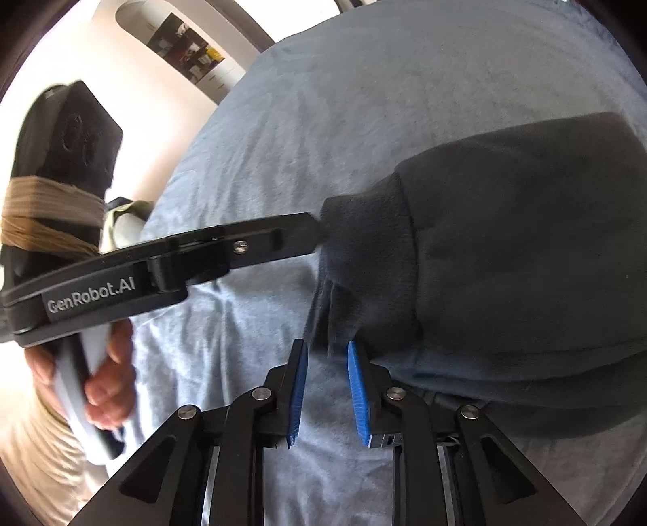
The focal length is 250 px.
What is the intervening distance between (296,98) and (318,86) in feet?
0.150

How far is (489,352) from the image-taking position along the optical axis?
9.4 centimetres

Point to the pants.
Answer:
(506, 243)

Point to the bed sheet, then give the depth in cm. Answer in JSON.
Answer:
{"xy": [283, 121], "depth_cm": 34.0}

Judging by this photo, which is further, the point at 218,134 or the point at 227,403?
the point at 218,134

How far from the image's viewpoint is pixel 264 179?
0.975 ft

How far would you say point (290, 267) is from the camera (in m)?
0.219

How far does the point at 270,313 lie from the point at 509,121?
28.4 centimetres

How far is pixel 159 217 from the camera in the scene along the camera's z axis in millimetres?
517

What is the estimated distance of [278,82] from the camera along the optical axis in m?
0.466

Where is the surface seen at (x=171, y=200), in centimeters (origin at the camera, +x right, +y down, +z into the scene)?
(-38.2, -19.6, 50.7)

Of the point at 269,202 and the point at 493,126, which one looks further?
the point at 269,202

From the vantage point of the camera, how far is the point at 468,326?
0.331ft

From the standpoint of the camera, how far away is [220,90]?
251.8 cm

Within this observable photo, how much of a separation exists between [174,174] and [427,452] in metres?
0.833

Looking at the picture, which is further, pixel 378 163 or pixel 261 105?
pixel 261 105

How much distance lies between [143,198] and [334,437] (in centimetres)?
209.7

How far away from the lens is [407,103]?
214mm

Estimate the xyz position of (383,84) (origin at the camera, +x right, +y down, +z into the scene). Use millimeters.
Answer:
(74, -256, 248)
